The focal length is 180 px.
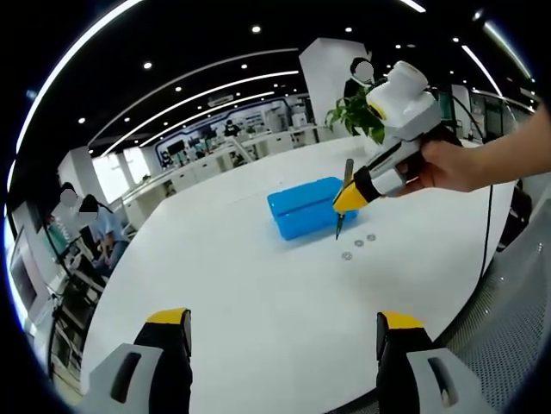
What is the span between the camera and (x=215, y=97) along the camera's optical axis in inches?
156.32

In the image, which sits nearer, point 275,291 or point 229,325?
point 229,325

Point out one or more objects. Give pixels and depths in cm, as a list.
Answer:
- slim grey metal tweezers [348, 171]: 21.4 cm

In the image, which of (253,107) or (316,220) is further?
(253,107)

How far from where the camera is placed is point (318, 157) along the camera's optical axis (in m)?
0.807

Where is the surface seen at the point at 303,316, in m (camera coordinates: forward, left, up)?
(0.206, -0.022, -0.116)

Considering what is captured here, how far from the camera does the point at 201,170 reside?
2333mm

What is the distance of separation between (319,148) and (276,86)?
4796 millimetres

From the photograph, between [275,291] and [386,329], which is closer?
[386,329]

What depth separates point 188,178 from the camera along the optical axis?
7.618 feet

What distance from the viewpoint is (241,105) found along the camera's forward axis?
4366 millimetres

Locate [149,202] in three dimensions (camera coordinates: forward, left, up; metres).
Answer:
(2.509, 2.375, 0.361)

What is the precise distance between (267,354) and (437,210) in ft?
1.344

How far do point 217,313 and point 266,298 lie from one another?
0.261 ft

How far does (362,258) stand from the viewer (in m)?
0.258

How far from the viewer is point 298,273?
26.8cm

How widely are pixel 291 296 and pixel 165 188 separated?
13.011 ft

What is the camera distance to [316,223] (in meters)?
0.334
